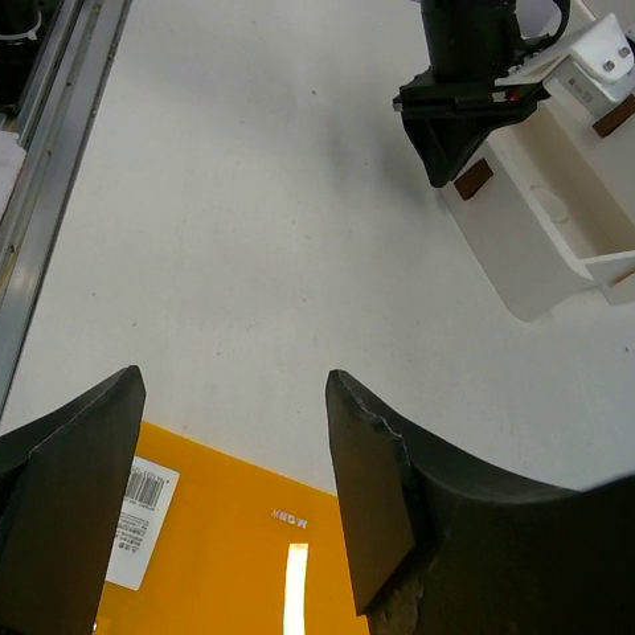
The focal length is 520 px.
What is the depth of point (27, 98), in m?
0.46
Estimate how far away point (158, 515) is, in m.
0.31
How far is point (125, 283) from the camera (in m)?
0.39
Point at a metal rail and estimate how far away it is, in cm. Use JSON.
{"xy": [31, 253], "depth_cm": 39.2}
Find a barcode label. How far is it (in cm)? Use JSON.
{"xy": [143, 509], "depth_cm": 31.1}
